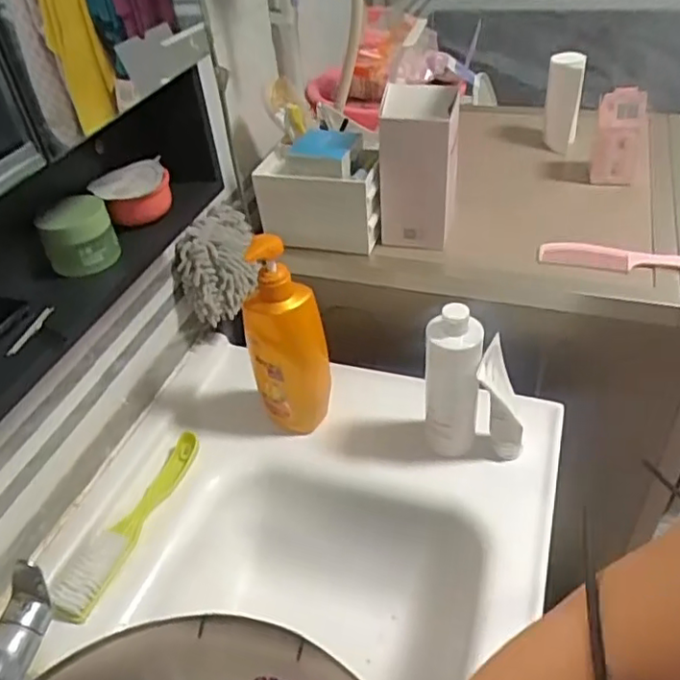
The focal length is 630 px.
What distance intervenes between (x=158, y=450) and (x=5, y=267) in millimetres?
307

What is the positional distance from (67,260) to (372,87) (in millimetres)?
645

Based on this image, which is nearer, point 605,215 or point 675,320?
point 675,320

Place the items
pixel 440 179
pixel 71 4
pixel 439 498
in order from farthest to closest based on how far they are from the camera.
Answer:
pixel 71 4
pixel 440 179
pixel 439 498

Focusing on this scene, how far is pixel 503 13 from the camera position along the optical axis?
1544 millimetres

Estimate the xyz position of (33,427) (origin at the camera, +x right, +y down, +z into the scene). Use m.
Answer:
(-0.317, 0.091, 0.647)

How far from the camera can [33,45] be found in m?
2.33

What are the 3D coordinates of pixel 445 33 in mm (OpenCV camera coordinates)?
(289, -844, 1725)

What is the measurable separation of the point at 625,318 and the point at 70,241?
24.58 inches

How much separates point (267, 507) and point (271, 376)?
17.5 cm

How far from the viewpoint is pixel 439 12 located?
1.63 m

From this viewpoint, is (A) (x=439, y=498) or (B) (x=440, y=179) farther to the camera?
(B) (x=440, y=179)

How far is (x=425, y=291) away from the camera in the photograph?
833mm

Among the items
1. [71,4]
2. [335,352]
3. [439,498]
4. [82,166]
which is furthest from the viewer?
[71,4]

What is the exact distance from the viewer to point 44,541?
25.99 inches

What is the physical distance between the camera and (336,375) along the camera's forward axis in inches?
34.44

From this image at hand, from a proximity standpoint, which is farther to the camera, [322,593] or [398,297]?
[398,297]

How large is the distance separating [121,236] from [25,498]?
0.29 metres

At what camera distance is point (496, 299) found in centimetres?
80.5

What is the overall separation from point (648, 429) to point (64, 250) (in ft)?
2.41

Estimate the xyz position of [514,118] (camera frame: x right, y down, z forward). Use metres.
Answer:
(0.305, -0.387, 1.098)

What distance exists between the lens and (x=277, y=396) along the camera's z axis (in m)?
0.76

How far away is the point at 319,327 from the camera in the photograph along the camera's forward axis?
0.73 meters
